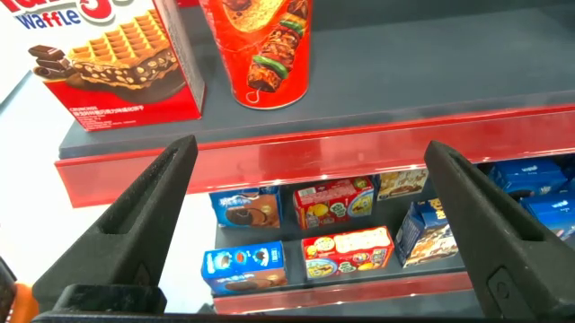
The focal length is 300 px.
how long the orange box at pixel (344, 252) is?
Options: 14.0 centimeters | 30.3 centimeters
14.0 centimeters

Guess how far the orange box at pixel (344, 252) is from the lens.
Options: 45.3 centimeters | 22.3 centimeters
45.3 centimeters

What's the camera depth reading for the waffle box at pixel (110, 55)?
Options: 9.9 centimeters | 5.1 centimeters | 19.5 centimeters
19.5 centimeters

